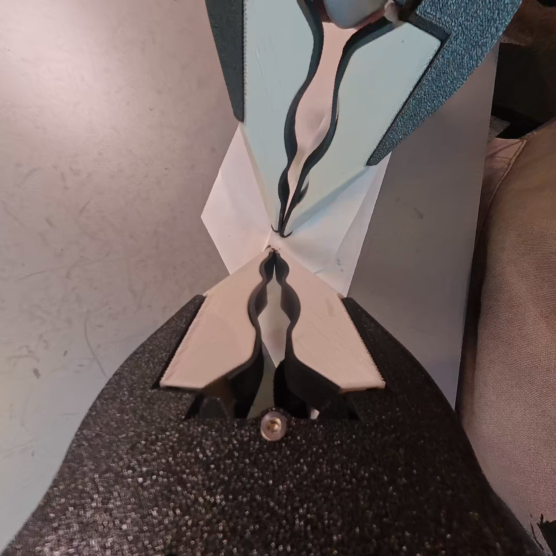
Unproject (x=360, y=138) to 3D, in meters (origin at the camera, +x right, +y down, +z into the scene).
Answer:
(0.033, -0.056, 0.094)

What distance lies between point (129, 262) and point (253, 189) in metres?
0.090

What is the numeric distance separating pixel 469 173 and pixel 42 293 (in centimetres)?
30.3

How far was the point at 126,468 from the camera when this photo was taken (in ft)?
0.149

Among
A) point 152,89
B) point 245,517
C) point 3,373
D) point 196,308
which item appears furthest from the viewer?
point 152,89

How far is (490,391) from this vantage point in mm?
156

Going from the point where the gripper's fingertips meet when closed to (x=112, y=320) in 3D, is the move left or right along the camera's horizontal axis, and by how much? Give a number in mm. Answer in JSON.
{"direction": "left", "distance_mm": 97}

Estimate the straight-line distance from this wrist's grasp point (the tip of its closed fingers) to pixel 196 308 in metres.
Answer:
0.075

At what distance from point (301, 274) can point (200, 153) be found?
0.108 meters

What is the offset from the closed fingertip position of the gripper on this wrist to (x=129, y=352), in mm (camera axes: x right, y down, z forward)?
(-87, 58, -16)

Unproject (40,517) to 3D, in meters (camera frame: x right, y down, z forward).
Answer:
(-0.047, 0.047, 0.046)

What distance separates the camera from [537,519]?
5.39 inches

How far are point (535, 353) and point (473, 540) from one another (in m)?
0.157

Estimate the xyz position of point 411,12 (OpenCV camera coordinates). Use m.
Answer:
(0.040, -0.079, 0.070)

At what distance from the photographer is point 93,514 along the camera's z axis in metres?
0.040

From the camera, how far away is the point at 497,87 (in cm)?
27.5

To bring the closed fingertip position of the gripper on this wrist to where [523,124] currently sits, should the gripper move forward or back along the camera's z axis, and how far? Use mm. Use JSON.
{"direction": "forward", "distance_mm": 139}

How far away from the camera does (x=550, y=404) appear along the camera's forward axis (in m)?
0.130

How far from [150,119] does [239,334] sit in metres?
0.154

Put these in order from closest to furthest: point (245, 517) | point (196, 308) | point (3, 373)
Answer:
point (245, 517) < point (196, 308) < point (3, 373)

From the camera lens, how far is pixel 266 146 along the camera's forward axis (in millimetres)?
106

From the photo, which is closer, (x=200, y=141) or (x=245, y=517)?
(x=245, y=517)

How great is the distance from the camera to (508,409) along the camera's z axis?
147 mm

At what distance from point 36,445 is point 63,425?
15 mm

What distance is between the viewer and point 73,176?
0.454 ft

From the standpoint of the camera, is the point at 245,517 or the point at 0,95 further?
the point at 0,95

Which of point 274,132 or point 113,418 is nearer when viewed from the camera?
point 113,418
